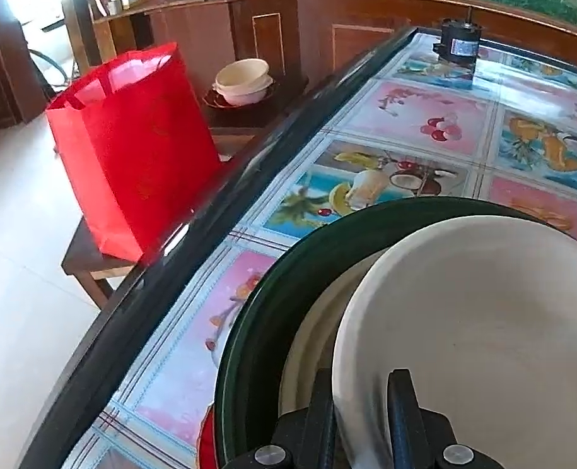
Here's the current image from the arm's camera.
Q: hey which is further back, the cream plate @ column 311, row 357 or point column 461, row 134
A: Point column 461, row 134 lies farther out.
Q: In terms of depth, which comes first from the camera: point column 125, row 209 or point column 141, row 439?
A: It looks like point column 141, row 439 is nearer.
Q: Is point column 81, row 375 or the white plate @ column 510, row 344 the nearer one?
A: That's the white plate @ column 510, row 344.
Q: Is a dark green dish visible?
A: Yes
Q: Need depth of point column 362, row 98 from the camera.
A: 40.5 centimetres from the camera.
